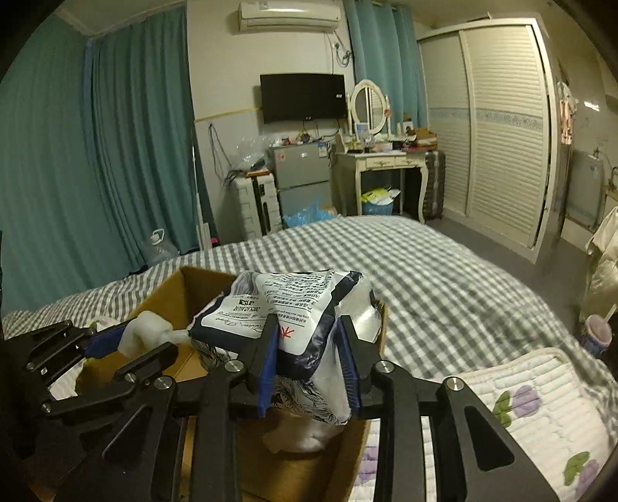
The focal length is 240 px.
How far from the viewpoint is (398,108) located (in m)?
1.871

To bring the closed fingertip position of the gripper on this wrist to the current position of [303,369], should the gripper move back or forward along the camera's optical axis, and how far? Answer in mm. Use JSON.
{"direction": "back", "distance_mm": 35}

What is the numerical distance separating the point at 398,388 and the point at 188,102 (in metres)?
2.129

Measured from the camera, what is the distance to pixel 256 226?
1633mm

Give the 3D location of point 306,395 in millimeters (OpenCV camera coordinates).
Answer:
(-1, 64, 98)

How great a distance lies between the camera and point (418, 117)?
198.1 centimetres

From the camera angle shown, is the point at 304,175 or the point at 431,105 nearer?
the point at 304,175

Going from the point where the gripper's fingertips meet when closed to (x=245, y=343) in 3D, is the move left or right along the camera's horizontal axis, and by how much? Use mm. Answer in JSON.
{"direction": "left", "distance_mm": 36}

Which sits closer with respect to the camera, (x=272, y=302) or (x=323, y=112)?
(x=272, y=302)

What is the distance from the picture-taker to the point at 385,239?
0.452 m

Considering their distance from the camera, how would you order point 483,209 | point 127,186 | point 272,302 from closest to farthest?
point 272,302 < point 127,186 < point 483,209

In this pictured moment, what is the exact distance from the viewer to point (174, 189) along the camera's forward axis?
172.1 centimetres

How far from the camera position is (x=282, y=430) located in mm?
169

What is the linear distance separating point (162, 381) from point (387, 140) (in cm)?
219.4

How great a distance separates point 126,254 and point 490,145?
3.329m

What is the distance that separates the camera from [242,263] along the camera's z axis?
1.405 feet

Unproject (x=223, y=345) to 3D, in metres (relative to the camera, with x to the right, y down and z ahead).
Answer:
(-0.049, 0.050, 0.126)

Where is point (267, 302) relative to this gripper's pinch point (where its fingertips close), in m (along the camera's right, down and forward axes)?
(-0.024, -0.012, 0.003)

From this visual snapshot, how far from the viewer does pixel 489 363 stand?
20.0 cm

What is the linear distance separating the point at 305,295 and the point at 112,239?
2161 mm

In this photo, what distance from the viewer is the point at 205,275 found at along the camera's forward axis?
0.768 feet

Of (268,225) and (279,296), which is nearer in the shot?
(279,296)

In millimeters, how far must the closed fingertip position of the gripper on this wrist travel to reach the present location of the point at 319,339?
27

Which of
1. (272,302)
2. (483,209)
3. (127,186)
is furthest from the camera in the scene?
(483,209)

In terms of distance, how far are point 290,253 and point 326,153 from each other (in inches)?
55.21

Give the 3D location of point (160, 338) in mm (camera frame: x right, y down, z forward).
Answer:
(-102, 55, 135)

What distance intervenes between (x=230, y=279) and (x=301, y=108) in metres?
1.903
